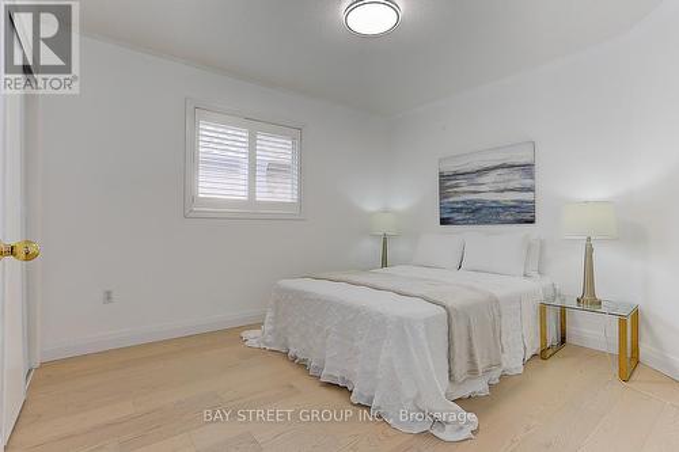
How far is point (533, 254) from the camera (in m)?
3.20
